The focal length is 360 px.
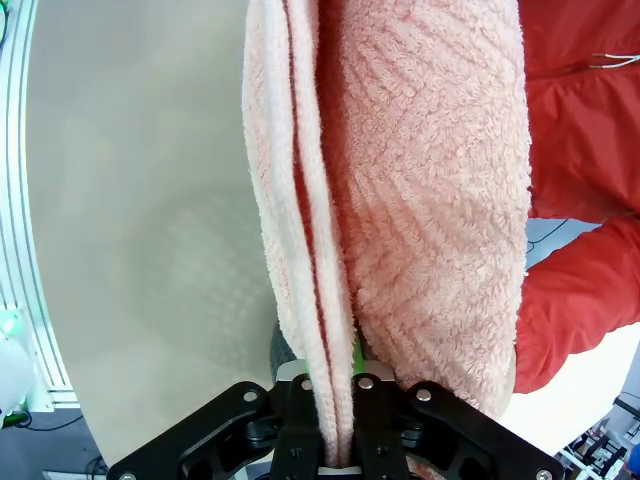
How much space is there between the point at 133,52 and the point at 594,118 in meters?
0.574

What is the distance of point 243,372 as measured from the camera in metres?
0.547

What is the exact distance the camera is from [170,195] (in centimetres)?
45.8

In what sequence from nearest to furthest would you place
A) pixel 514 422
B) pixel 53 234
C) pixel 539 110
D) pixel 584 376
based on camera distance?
pixel 539 110 → pixel 53 234 → pixel 514 422 → pixel 584 376

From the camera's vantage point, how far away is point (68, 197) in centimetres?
41.0

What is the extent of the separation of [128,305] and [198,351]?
0.419 feet

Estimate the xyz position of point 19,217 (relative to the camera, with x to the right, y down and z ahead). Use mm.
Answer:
(-555, -53, 498)

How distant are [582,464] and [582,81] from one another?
144.36 inches

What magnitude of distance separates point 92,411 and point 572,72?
838 millimetres

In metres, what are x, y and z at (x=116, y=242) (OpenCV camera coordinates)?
(-0.283, -0.005, 0.446)

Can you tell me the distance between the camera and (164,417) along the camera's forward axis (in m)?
0.520

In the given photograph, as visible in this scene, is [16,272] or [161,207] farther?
[16,272]

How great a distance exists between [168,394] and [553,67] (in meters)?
0.713

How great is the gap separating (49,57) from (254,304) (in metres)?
0.485

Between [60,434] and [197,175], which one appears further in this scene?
[60,434]

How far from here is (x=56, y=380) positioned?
57.4cm

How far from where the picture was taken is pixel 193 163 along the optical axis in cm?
45.9

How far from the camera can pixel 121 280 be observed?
458 mm

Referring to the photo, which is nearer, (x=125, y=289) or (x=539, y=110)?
(x=539, y=110)

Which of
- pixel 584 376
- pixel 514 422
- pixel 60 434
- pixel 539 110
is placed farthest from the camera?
pixel 60 434

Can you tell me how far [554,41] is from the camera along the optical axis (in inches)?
12.32

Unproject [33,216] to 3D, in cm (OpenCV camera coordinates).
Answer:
(-40.6, -4.2, 39.5)

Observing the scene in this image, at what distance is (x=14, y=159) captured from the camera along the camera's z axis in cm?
47.3
